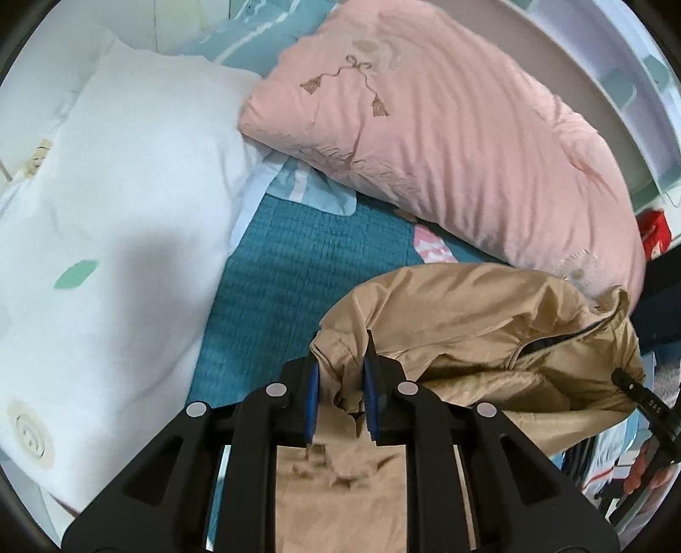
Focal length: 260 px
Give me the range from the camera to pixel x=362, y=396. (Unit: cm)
10.2

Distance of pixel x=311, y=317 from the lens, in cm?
29.6

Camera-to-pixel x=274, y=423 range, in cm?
6.5

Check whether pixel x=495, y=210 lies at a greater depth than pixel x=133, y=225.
Yes

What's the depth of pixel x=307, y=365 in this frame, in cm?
9.2

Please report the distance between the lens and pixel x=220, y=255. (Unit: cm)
26.8

